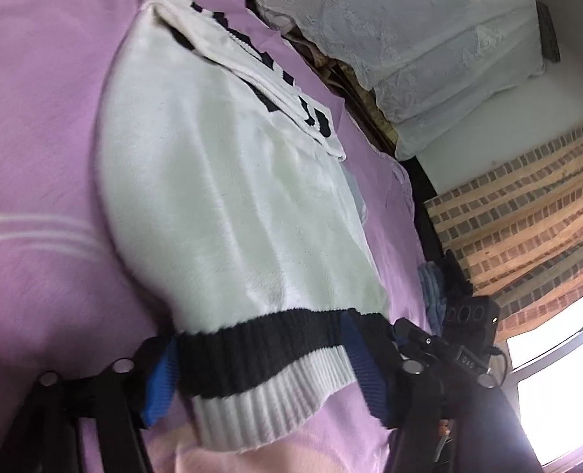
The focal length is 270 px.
For this image, is the spot at pixel (x=314, y=279) less than 0.08 m away from the camera?
Nope.

How far would I have to move to get from the spot at pixel (x=320, y=389) to the spot at pixel (x=314, y=189) in a straight line, in m? Tell me briefly.
roughly 0.19 m

Is the spot at pixel (x=320, y=389) farther from the camera than the spot at pixel (x=63, y=121), or is it the other way around? Answer in a sentence.
The spot at pixel (x=320, y=389) is further away.

Range to the spot at pixel (x=378, y=261), in m? Tell me briefly.
Roughly 0.37 m.

Which object lies further away from the lens, the spot at pixel (x=314, y=189) or the spot at pixel (x=114, y=261)? Tell me briefly.
The spot at pixel (x=314, y=189), I'd say.

From this vantage point, how far off is the spot at pixel (x=250, y=219), in m? Tell me briefly.
0.15 m or so.

need distance the spot at pixel (x=114, y=261) to the spot at pixel (x=314, y=279)
(in m) Answer in a sentence.
My estimate is 0.13 m.

Any idea how far the spot at pixel (x=63, y=121) is from the spot at pixel (x=378, y=261), in m? Tell me briefly.
About 0.38 m.

